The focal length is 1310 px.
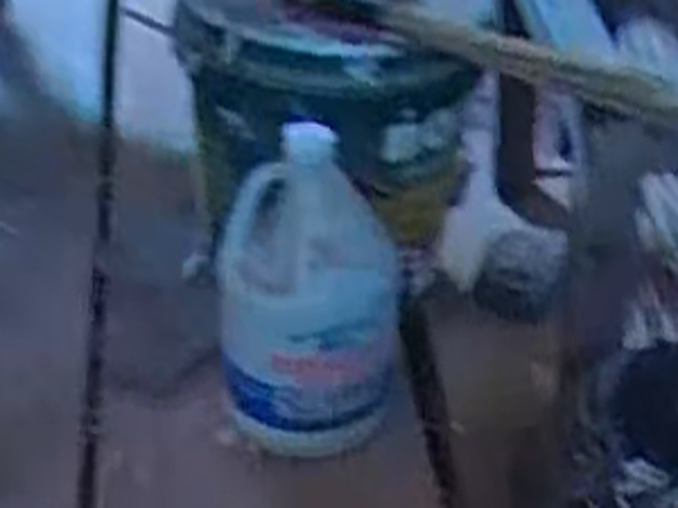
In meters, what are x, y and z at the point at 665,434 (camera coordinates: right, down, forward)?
(0.269, 0.149, 1.058)

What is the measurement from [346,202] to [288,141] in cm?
12.1

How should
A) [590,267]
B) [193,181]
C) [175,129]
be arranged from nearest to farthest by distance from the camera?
[590,267] → [193,181] → [175,129]

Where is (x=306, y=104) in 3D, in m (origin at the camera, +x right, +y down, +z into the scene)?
(-0.029, -0.132, 1.169)

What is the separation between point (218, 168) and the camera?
1.347 metres

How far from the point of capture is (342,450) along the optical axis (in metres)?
1.150

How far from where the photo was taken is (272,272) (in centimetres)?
105.9

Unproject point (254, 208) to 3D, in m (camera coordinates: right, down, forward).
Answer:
(-0.067, -0.036, 1.057)

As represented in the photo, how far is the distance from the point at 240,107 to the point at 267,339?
21.8 centimetres

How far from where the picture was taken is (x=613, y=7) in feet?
4.786

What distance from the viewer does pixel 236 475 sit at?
3.771ft

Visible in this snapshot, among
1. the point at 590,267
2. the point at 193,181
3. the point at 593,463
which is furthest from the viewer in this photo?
the point at 193,181

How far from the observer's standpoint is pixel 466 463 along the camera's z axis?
43.14 inches

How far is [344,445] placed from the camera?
1.148 m

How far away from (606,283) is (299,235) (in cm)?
41.1

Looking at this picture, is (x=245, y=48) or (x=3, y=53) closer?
(x=245, y=48)

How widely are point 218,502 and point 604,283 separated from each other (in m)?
0.456

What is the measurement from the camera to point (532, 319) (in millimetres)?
1404

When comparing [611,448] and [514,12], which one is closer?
[611,448]

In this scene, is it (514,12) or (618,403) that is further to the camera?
(514,12)

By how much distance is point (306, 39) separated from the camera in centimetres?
114.9

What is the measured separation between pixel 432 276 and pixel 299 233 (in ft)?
0.898

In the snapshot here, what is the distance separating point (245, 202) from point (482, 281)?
1.253 feet
